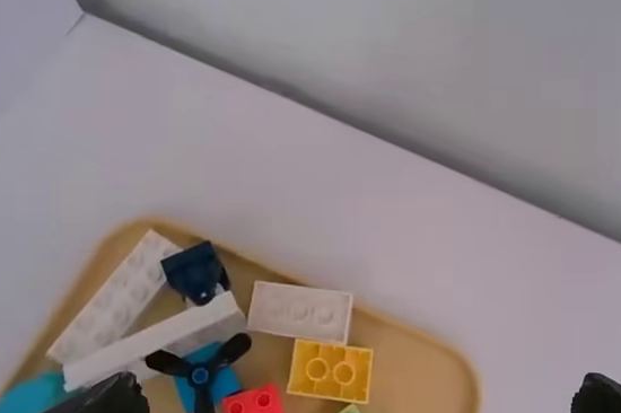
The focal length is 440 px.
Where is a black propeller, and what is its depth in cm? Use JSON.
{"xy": [202, 370], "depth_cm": 25.7}
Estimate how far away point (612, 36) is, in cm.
22.7
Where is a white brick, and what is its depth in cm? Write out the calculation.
Position in the image: (302, 312)
Edge pixels: (250, 306), (350, 318)
Size in pixels = sqrt((350 - 250)^2 + (318 - 306)^2) = 101 px
Real size ≈ 6.5 cm
Depth = focal length * real size / size in pixels = 440 * 6.5 / 101 = 28.3 cm
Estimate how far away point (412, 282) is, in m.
0.314
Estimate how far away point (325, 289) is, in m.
0.306
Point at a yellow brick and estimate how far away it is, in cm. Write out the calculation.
Position in the image: (332, 370)
Edge pixels: (290, 367), (370, 376)
Size in pixels = sqrt((370 - 290)^2 + (376 - 367)^2) = 81 px
Real size ≈ 4.8 cm
Depth = focal length * real size / size in pixels = 440 * 4.8 / 81 = 26.1 cm
